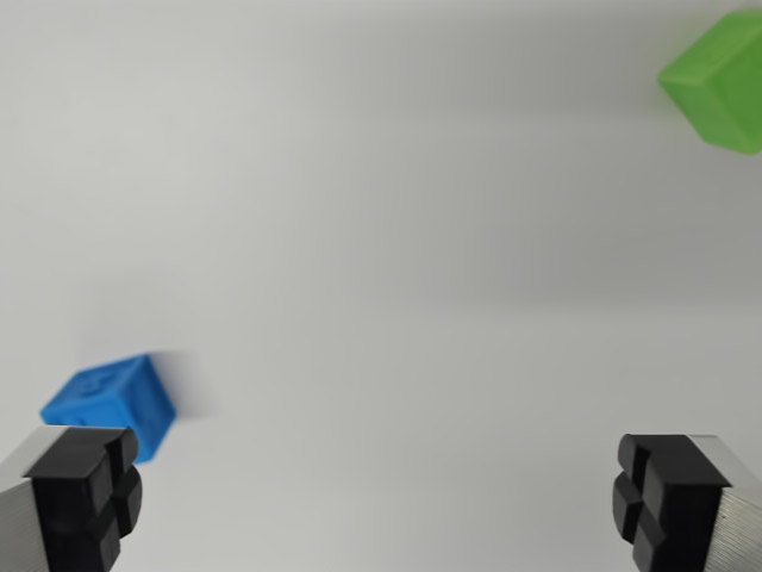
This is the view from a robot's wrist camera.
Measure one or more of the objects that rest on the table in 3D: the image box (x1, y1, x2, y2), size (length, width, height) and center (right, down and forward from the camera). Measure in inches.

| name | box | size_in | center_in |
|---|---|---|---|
| blue cube | [40, 355, 176, 462] | [2.7, 1.6, 2.3] | [-6.6, 2.8, 15.7] |

